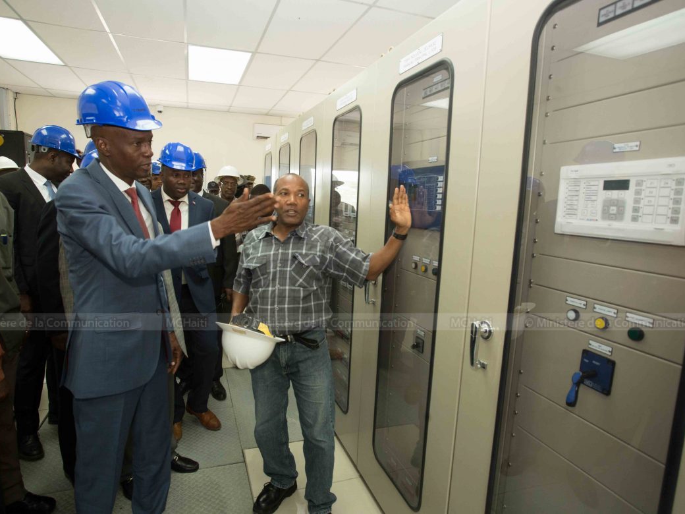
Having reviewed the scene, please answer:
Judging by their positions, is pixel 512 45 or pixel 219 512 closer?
pixel 512 45

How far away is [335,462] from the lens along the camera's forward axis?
2.44 metres

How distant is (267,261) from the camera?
1848mm

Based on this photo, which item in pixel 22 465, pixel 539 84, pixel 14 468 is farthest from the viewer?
pixel 22 465

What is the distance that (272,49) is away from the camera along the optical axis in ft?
15.0

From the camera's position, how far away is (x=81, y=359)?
1331mm

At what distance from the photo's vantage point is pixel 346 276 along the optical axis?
6.03ft

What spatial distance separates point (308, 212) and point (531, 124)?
2252 millimetres

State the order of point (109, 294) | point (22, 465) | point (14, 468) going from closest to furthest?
1. point (109, 294)
2. point (14, 468)
3. point (22, 465)

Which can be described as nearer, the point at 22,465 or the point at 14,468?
the point at 14,468

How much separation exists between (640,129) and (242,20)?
3.96 metres

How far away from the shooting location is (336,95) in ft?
7.81

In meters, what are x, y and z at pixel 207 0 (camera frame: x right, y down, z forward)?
(-1.23, -2.33, 3.41)

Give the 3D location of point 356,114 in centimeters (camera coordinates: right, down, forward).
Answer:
(8, -83, 221)

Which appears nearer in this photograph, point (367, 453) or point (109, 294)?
point (109, 294)

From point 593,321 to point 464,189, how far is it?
0.56 meters

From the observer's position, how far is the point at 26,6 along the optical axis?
11.9 ft

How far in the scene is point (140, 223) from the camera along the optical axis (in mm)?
1483

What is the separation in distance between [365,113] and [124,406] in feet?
5.77

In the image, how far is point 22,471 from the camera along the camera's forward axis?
7.16ft

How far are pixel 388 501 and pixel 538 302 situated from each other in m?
1.40

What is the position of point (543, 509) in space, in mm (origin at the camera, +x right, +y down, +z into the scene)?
(619, 780, 1203)

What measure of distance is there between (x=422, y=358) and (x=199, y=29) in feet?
13.7
